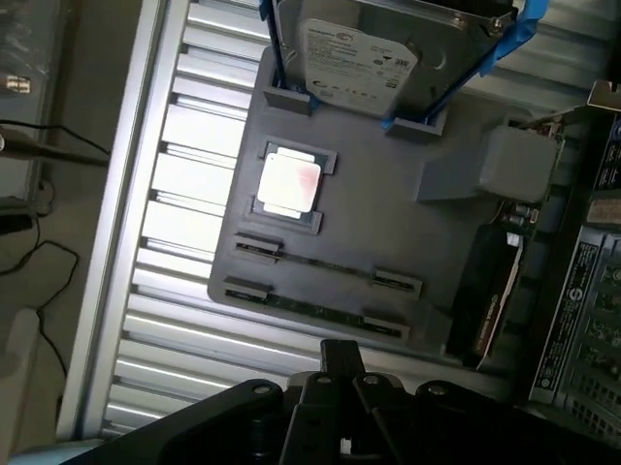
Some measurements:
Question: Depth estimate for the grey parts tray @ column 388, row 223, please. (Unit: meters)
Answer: 0.300 meters

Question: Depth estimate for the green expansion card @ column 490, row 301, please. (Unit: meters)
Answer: 0.231 meters

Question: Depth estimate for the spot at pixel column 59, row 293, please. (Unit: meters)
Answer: 1.190 meters

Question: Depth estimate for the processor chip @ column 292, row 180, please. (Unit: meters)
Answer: 0.286 meters

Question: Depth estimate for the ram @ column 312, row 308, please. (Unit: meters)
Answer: 0.304 meters

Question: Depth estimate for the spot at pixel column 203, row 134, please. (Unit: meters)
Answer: 0.306 meters

